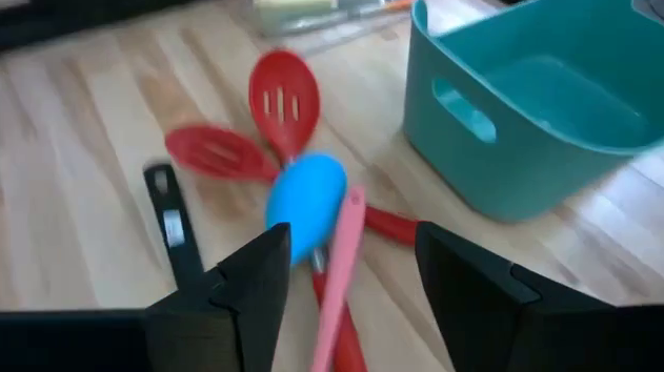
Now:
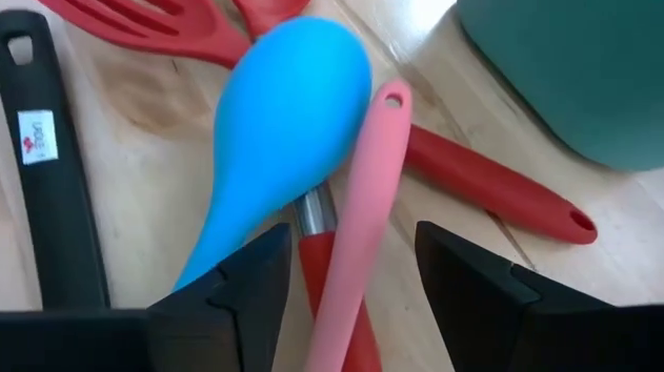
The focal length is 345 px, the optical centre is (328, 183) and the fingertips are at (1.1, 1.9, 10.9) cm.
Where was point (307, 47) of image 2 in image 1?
[310, 174]
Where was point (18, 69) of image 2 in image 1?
[161, 195]
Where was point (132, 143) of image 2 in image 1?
[219, 229]
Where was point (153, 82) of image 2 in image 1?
[228, 194]
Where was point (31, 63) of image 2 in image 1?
[167, 191]
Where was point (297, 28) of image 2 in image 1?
[305, 164]
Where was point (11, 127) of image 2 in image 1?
[160, 225]
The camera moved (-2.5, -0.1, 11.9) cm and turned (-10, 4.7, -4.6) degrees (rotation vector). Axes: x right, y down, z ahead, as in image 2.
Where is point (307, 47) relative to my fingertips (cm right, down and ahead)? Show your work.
Same point in image 1: (310, 174)
Lens distortion: small
With the camera's turn undone = (310, 174) rotated by (10, -4.7, 4.6) degrees = (284, 110)
Disparity in y = 110 - 47 = 63 px
Pixels from centre = 110 - 183 = -73 px
Depth = (focal length * move down - pixels from centre * move ahead) / disparity = (345 * (-0.1) - (-73) * 11.9) / 63 = (-34.5 - (-868.7)) / 63 = 834.2 / 63 = 13.2 cm
Right of the camera = (x - centre x) * depth / focal length = (307 - 328) * 13.2 / 345 = -0.8 cm
Down from the camera = (y - centre y) * depth / focal length = (47 - 183) * 13.2 / 345 = -5.2 cm
From the fingertips = (right, down, depth) - fingertips = (-0.8, -5.2, 13.2) - (1.1, 1.9, 10.9) = (-1.9, -7.1, 2.3) cm
If I closed now, would that point be between the fingertips? no
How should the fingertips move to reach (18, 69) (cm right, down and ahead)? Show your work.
Same point in image 1: (161, 195)
Lens distortion: small
With the camera's turn undone = (161, 195) rotated by (10, -4.7, 4.6) degrees = (124, 118)
Disparity in x = 124 - 18 = 106 px
Pixels from centre = 124 - 328 = -204 px
Depth = (focal length * move right - pixels from centre * move ahead) / disparity = (345 * (-2.5) - (-204) * 11.9) / 106 = (-862.5 - (-2427.6)) / 106 = 1565.1 / 106 = 14.8 cm
Right of the camera ~ -13.5 cm
Down from the camera ~ -4.9 cm
From the fingertips = (right, down, depth) - fingertips = (-13.5, -4.9, 14.8) - (1.1, 1.9, 10.9) = (-14.6, -6.8, 3.9) cm
If I closed now, would that point be between the fingertips? no
